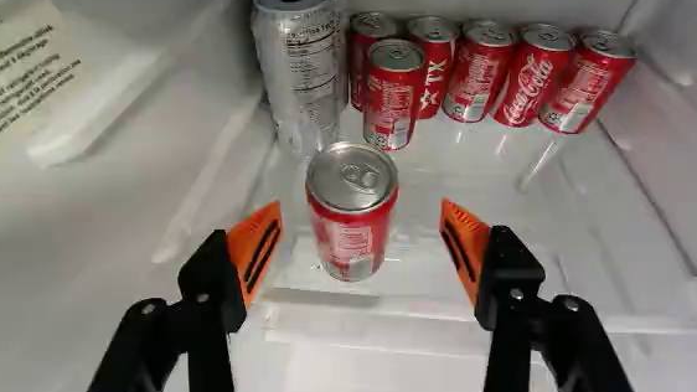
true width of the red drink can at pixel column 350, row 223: 5 cm
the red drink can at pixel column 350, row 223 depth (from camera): 17 cm
